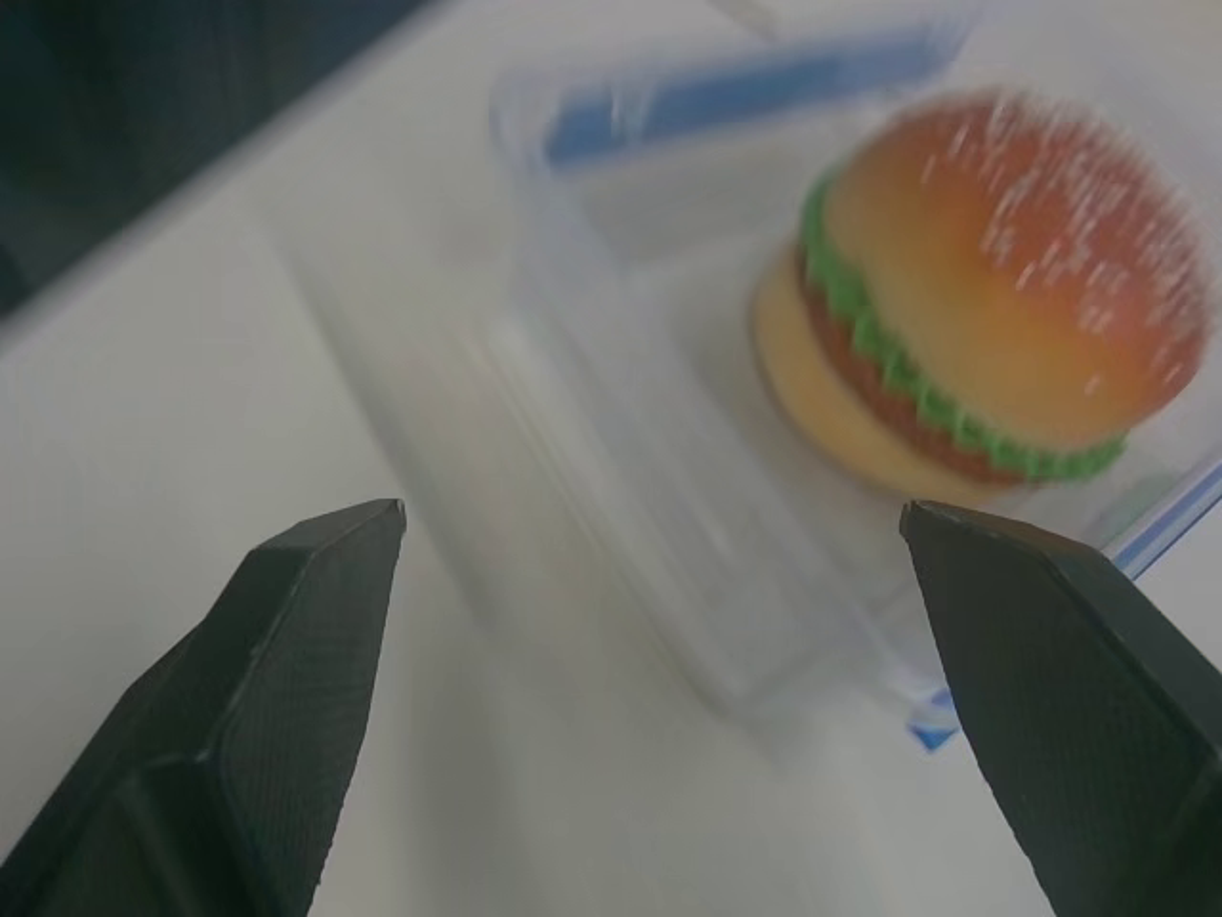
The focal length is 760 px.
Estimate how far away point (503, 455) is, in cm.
18.2
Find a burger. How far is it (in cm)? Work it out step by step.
Position in the image: (982, 306)
Edge pixels: (837, 457), (1132, 145)
Span in the image = √((1132 - 837)² + (457 - 145)²) = 429 px
True span ≈ 9.8 cm
Depth = focal length × true span / span in the image = 760 × 9.8 / 429 = 17.4 cm
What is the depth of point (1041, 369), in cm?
16.0
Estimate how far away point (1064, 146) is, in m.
0.17
